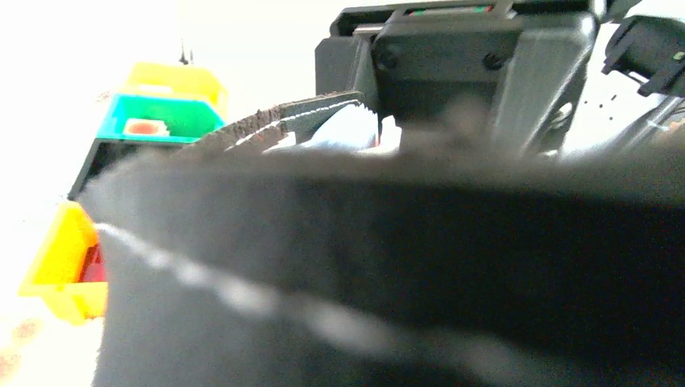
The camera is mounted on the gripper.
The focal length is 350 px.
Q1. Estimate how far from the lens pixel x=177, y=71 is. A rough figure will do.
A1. 68cm.

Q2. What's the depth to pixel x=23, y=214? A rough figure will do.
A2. 47cm.

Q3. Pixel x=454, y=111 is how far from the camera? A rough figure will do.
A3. 14cm.

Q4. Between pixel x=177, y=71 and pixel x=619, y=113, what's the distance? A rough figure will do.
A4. 72cm.

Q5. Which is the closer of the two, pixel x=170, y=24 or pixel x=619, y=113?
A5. Pixel x=619, y=113.

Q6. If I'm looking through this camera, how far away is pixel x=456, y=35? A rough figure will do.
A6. 12cm.

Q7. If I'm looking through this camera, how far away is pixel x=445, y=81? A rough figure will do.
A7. 13cm.

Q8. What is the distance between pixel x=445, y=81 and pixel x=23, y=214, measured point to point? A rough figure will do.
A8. 58cm.

